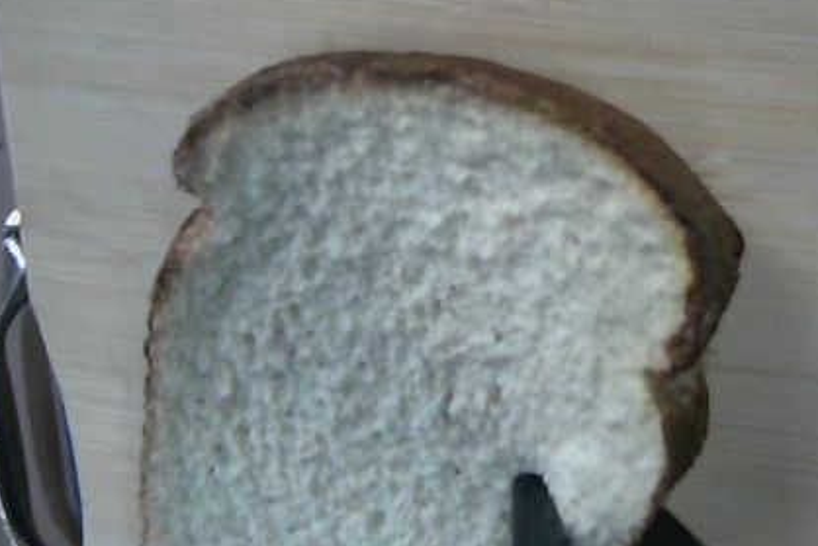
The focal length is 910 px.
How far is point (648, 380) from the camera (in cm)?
12.9
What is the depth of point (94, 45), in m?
0.156
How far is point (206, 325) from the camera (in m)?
0.150
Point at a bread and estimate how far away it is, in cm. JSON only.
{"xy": [447, 278], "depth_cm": 13.8}
